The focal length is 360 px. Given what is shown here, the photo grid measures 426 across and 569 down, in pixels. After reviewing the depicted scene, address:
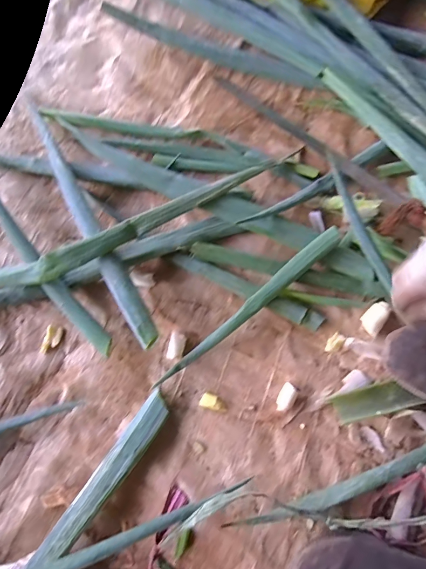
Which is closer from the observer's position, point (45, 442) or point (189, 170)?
point (45, 442)

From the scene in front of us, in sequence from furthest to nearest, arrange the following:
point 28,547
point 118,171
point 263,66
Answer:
1. point 263,66
2. point 118,171
3. point 28,547

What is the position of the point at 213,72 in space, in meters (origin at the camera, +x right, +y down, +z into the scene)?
(0.000, -0.333, 0.560)

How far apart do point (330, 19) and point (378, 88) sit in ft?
0.451

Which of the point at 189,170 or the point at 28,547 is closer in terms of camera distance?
the point at 28,547

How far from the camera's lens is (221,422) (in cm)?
42.5

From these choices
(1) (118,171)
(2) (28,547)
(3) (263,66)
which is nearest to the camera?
(2) (28,547)

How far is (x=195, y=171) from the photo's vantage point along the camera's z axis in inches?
20.19

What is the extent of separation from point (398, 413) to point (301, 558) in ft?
0.617

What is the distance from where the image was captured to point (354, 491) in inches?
15.27

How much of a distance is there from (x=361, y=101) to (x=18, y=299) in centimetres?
54.4

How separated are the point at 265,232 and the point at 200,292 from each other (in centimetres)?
11.5

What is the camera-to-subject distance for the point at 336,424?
16.55 inches

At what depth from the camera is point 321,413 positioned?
0.424 m

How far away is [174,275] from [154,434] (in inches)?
7.81

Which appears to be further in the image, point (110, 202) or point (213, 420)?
point (110, 202)

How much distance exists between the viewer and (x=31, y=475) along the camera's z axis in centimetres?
41.5

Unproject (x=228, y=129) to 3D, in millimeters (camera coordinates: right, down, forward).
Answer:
(23, -233, 535)

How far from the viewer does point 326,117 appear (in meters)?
0.548

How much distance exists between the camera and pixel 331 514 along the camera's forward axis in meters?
0.384

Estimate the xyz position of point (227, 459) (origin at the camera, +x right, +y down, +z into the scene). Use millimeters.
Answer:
(17, 203, 415)

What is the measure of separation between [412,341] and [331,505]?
20.0 cm

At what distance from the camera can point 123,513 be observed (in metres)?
0.409
